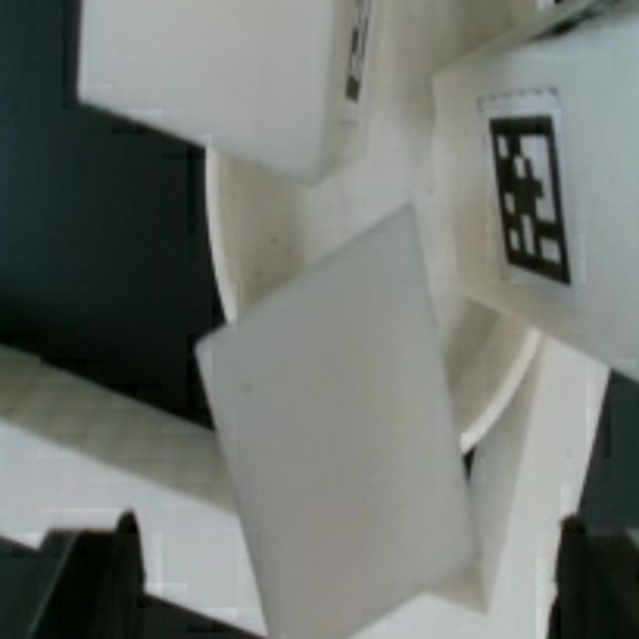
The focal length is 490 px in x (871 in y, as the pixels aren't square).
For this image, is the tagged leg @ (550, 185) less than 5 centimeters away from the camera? No.
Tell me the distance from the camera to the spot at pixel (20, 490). About 14.2 centimeters.
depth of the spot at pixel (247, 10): About 6.9 centimeters.
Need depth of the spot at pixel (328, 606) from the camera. About 7.9 centimeters.
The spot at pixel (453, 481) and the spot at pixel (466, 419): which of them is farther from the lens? The spot at pixel (466, 419).
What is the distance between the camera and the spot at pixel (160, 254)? About 16.6 centimeters.
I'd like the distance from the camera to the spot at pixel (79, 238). About 16.4 centimeters.
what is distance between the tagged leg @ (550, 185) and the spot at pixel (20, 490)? About 14.6 centimeters.
